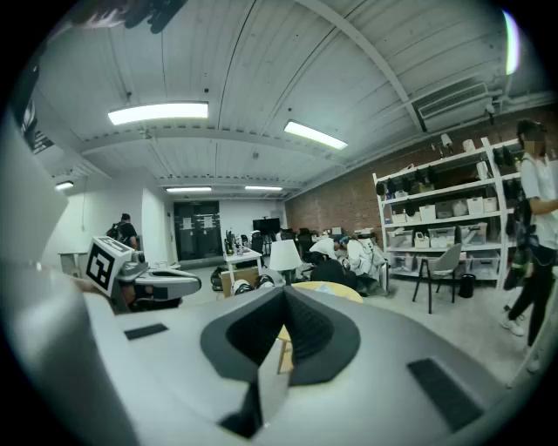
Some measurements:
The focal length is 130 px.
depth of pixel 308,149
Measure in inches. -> Looking through the camera, pixel 308,149 is about 108.0 in away.
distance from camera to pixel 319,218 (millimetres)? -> The camera sees pixel 319,218 at a depth of 4594 mm.
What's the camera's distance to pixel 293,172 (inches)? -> The distance from the camera to pixel 293,172 is 160.9 in.
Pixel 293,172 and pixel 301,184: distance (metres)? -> Between pixel 293,172 and pixel 301,184, the distance is 1.115 m.
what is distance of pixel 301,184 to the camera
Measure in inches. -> Pixel 301,184 sits 201.9 in from the camera.
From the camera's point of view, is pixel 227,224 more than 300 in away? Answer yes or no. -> no
